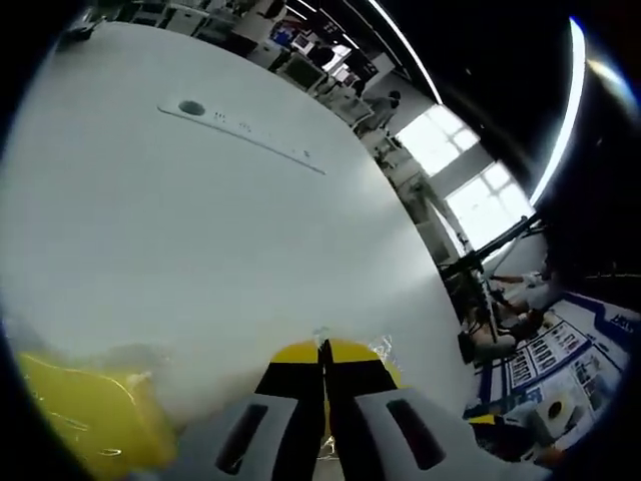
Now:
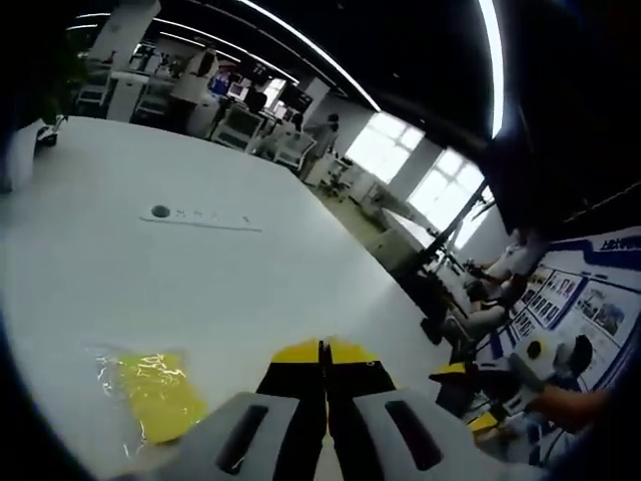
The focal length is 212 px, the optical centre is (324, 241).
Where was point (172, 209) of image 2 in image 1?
[209, 110]
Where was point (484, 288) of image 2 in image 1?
[499, 311]
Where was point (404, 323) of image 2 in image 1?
[447, 332]
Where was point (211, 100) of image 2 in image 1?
[273, 46]
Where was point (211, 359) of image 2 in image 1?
[210, 366]
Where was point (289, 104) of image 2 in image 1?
[353, 70]
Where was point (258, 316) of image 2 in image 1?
[306, 293]
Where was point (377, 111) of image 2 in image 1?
[437, 103]
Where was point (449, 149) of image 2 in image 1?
[499, 163]
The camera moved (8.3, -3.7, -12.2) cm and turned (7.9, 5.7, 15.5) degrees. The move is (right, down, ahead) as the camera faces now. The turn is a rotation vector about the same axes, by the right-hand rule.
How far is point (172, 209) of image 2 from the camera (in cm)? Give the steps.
In image 1: (209, 110)
Lens distortion: too large to triangulate
Depth by eye ≈ 35.0 cm
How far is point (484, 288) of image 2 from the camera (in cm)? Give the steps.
In image 1: (499, 311)
Lens distortion: too large to triangulate
Depth by eye ≈ 165.5 cm
